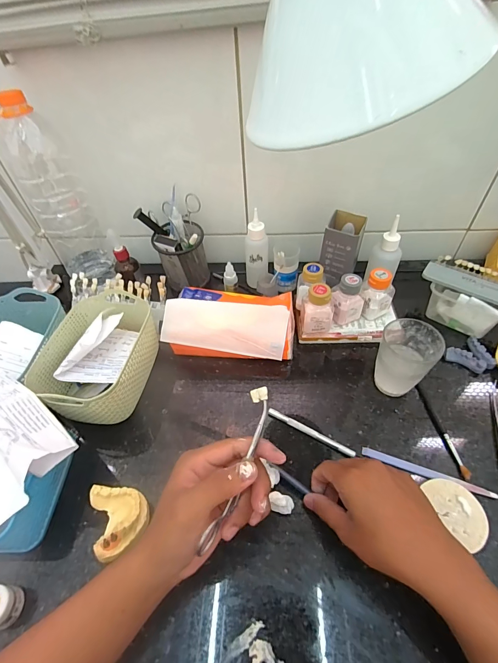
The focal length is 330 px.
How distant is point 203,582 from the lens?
321mm

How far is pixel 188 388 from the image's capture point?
1.531 ft

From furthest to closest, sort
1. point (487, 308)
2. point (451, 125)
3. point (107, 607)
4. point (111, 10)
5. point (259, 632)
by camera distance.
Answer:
point (451, 125) → point (487, 308) → point (111, 10) → point (259, 632) → point (107, 607)

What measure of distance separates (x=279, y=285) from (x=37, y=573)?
49.8 centimetres

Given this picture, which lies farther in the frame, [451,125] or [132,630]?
[451,125]

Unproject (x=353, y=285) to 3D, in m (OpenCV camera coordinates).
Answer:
(0.142, -0.062, 0.451)

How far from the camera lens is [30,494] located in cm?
33.3

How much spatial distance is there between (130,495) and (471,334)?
507 millimetres

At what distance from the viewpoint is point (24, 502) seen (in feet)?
1.03

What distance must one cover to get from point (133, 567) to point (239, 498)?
0.310 ft

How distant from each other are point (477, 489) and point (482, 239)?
0.46 m

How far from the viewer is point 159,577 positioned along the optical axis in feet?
0.82

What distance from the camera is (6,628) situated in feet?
0.99

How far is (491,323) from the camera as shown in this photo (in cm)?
47.0

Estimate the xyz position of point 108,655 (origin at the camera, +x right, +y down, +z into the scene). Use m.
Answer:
(-0.106, 0.245, 0.249)

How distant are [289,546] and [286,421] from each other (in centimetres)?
13.3

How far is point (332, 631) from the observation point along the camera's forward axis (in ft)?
0.96

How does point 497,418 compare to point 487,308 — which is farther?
point 487,308

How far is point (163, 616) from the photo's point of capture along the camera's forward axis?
307 millimetres

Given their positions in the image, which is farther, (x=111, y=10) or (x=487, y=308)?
(x=487, y=308)

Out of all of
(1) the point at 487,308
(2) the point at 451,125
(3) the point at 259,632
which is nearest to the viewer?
(3) the point at 259,632

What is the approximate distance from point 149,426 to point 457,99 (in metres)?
0.66

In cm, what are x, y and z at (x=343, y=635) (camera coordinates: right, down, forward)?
(8.3, 26.8, 29.1)
